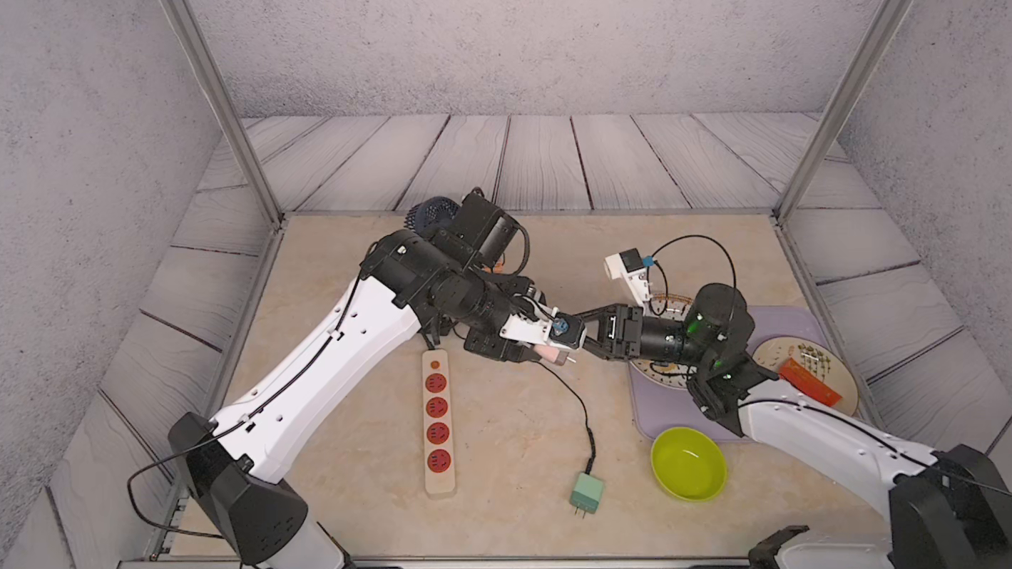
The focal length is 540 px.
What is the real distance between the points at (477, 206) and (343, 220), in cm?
76.3
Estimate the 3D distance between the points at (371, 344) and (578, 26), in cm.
72.4
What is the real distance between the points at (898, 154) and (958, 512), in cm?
65.3
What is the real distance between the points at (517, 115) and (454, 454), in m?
0.645
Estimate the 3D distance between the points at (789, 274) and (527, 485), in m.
0.701
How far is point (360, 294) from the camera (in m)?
0.477
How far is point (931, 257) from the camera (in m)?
0.854
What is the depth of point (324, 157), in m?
1.159
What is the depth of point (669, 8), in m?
0.920
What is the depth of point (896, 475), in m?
0.453
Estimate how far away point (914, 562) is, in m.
0.433
